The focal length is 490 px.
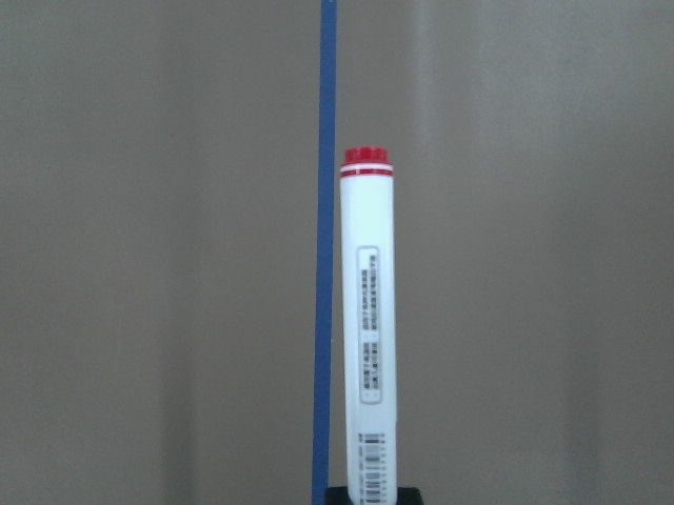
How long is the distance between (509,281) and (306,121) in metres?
0.163

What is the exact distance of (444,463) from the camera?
309mm

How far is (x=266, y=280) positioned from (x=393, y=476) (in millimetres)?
189

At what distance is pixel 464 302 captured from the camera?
31.0cm

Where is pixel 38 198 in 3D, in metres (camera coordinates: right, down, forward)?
(-0.183, -0.035, 0.299)

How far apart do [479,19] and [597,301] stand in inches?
7.74

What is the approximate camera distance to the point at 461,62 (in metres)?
0.314

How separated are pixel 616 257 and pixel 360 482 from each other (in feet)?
0.846

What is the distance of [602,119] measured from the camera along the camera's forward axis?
0.315 metres

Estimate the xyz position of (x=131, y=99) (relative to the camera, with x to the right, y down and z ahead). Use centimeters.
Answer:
(-12.8, -9.6, 30.3)

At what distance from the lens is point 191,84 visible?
0.304 meters

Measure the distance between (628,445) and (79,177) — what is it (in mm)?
384

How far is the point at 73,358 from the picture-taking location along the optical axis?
0.979 feet

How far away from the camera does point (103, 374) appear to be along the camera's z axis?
0.299m

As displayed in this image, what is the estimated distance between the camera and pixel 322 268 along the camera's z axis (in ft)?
1.005

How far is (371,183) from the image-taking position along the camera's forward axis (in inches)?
5.07

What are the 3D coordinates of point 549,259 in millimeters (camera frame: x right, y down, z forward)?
(135, 3, 311)

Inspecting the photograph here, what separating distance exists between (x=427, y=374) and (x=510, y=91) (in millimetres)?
189
